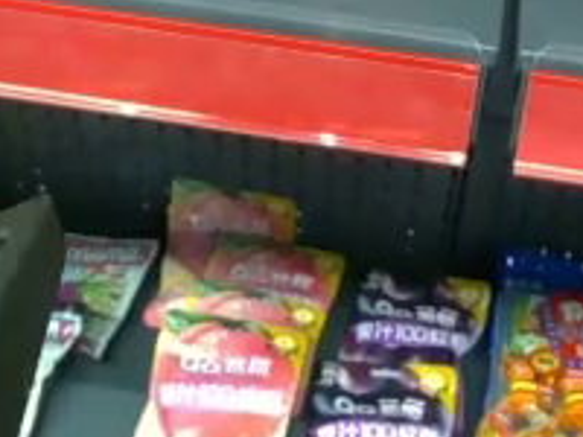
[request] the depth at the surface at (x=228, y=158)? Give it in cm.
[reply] Somewhere near 80.7 cm.
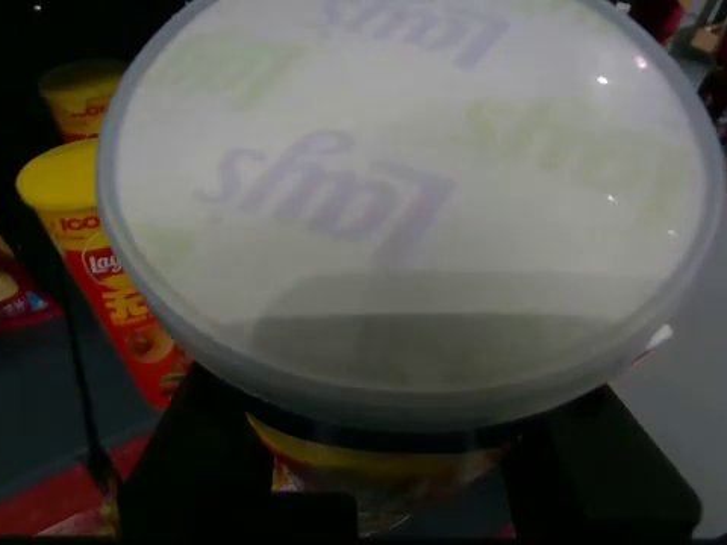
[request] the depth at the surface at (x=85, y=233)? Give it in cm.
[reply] Somewhere near 26.6 cm.
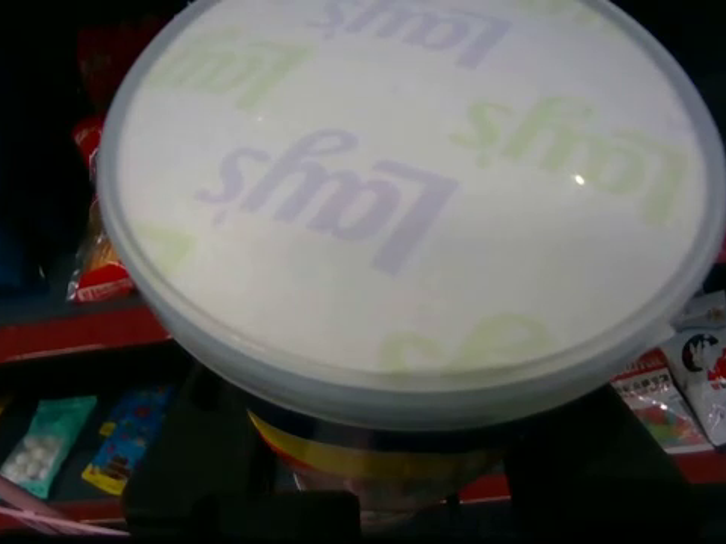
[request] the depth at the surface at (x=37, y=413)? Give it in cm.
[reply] Somewhere near 94.7 cm.
